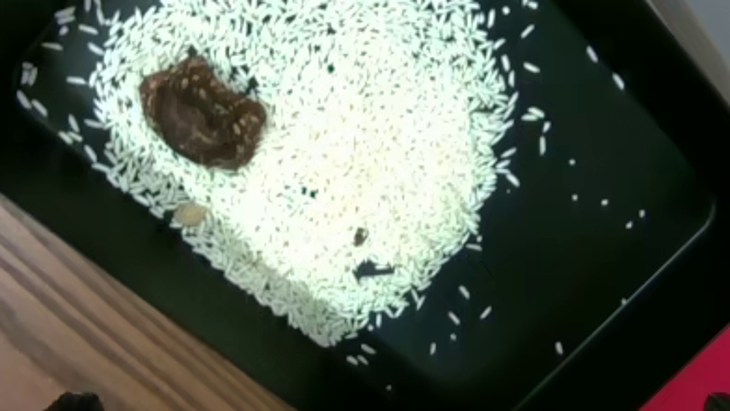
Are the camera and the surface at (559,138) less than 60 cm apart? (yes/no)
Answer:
yes
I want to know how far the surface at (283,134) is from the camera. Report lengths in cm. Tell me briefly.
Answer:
The depth of the surface at (283,134) is 23.2 cm.
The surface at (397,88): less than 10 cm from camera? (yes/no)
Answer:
no
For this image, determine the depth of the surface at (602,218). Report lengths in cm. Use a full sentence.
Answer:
As far as I can tell, the surface at (602,218) is 25.3 cm from the camera.
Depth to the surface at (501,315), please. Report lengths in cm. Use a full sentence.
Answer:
From the lens, the surface at (501,315) is about 26.2 cm away.
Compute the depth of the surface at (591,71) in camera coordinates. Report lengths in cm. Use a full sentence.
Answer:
The camera is separated from the surface at (591,71) by 23.5 cm.
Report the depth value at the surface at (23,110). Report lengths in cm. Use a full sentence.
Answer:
The distance from the camera to the surface at (23,110) is 22.6 cm.
